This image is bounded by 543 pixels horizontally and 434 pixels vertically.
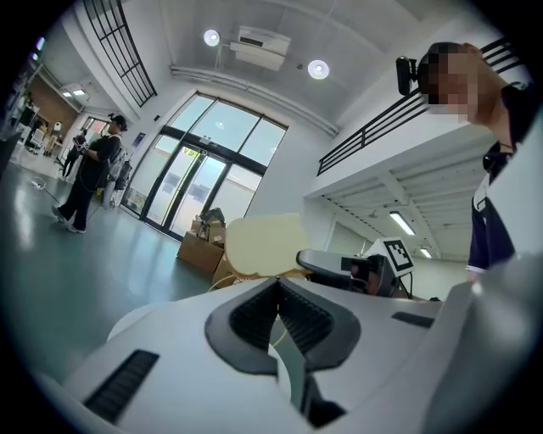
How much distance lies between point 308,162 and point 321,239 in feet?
7.227

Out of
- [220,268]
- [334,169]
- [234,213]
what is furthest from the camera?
[234,213]

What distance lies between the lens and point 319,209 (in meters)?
3.399

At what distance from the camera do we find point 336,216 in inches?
137.89

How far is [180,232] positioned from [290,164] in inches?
132.82

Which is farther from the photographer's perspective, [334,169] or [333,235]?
[333,235]

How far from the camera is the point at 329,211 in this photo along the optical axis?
347.2cm

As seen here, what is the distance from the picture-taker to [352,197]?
2712 millimetres

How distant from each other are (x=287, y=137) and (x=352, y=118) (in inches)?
80.01

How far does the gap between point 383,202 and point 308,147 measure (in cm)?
251.8

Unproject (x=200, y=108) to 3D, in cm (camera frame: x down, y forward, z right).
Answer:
(-347.6, 302.8, -231.9)

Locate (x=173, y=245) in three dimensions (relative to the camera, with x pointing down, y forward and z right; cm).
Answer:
(62.6, 235.1, -217.7)

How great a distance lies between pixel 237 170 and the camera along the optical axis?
3233mm

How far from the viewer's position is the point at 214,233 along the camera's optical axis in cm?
225.8

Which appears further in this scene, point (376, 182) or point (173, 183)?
point (173, 183)

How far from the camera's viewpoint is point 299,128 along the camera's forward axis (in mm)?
3492

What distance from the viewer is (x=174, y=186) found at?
2.772 metres

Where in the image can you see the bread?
(264, 244)
